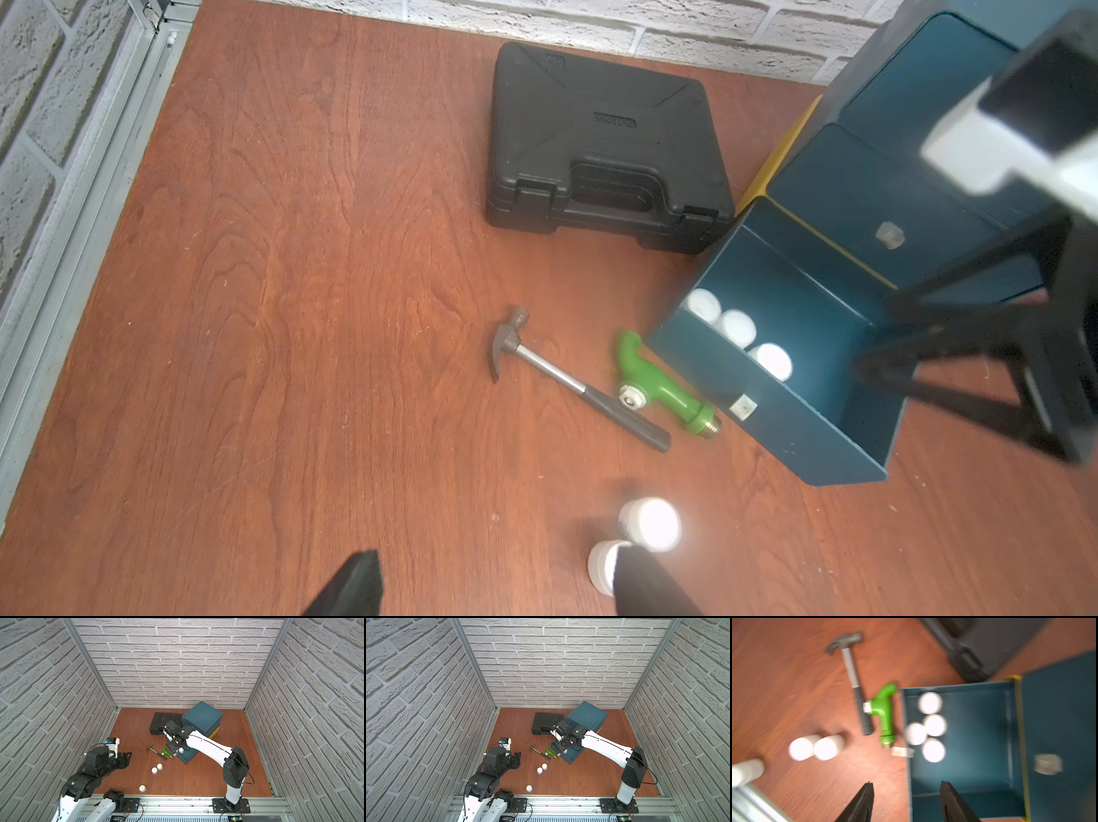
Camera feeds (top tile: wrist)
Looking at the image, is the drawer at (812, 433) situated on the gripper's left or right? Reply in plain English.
Right, as far as I can tell.
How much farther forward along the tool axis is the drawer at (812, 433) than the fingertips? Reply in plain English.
The drawer at (812, 433): 7.3 inches.
